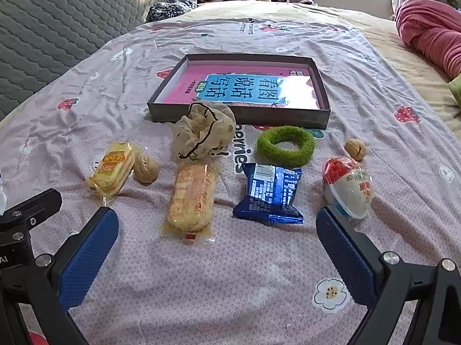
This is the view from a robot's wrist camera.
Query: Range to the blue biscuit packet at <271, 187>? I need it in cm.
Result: 23.6 cm
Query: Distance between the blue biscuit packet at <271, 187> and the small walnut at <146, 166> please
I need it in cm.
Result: 15.1 cm
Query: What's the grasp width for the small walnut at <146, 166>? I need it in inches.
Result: 1.3 in
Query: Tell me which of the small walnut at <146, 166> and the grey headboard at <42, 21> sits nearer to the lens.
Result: the small walnut
